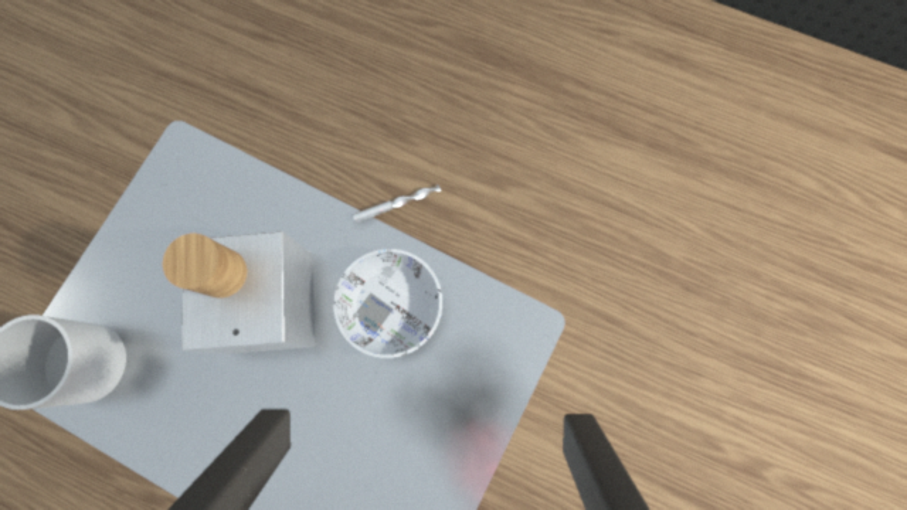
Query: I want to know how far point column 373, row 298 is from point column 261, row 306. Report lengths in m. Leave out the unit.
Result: 0.081
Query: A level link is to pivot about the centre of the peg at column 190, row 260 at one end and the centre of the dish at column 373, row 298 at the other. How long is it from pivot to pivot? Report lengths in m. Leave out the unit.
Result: 0.095
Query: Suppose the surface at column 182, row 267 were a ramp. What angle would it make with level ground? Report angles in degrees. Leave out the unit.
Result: 0
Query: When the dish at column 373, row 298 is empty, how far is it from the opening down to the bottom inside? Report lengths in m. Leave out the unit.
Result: 0.022
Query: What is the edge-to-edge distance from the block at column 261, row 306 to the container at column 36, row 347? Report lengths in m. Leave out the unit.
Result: 0.071
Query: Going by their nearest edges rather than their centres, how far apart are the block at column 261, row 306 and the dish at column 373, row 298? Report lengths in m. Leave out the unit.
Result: 0.021
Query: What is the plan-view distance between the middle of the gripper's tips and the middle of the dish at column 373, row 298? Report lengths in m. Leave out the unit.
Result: 0.073
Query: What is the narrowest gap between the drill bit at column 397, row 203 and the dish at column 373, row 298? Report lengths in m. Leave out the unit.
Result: 0.035
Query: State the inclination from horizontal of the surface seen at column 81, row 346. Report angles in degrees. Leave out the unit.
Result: 89
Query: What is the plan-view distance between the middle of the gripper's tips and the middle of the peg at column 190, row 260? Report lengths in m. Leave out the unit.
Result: 0.153
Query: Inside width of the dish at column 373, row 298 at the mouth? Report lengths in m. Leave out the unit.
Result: 0.067
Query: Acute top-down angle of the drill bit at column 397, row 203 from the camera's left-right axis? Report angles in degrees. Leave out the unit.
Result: 20
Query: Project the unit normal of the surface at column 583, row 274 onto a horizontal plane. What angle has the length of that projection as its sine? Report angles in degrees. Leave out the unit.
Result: 0
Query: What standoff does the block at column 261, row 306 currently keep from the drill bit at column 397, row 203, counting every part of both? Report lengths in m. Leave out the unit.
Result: 0.038
